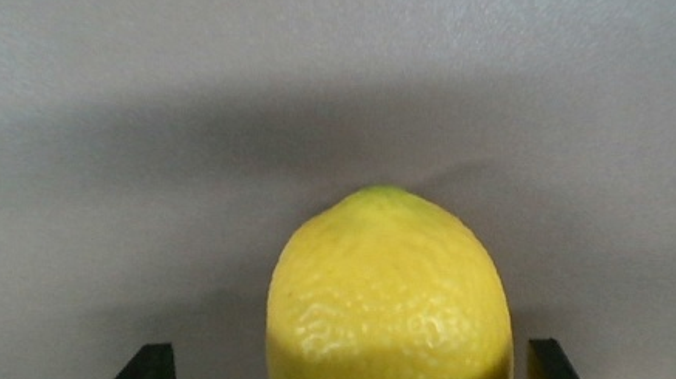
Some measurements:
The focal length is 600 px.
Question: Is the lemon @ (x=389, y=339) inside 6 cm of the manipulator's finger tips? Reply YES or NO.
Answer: YES

